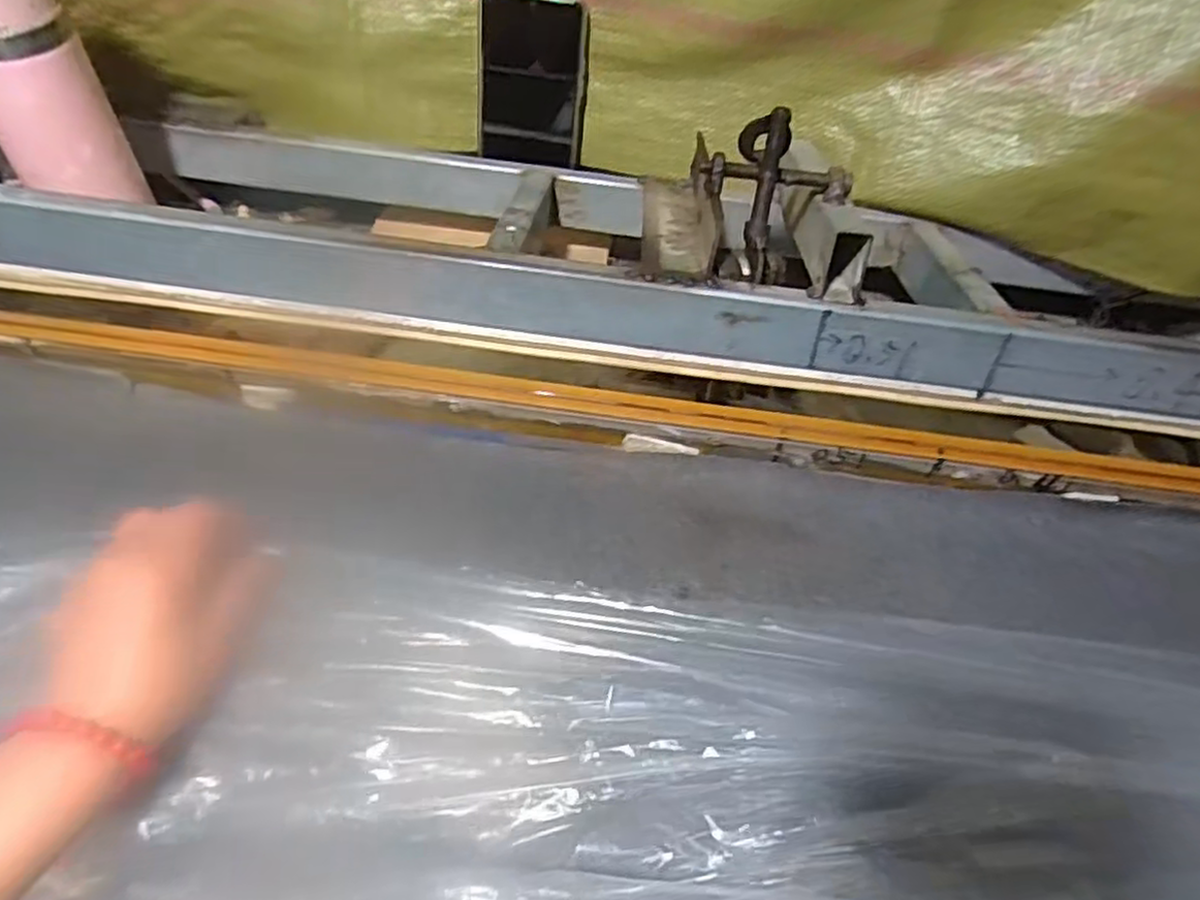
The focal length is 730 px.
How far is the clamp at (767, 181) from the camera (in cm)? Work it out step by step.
Edges: (786, 107), (752, 283)
True size ~ 10.1 cm
Apparent size = sqrt((786 - 752)**2 + (283 - 107)**2) = 179 px
Distance = focal length * true size / apparent size = 730 * 10.1 / 179 = 41.2 cm
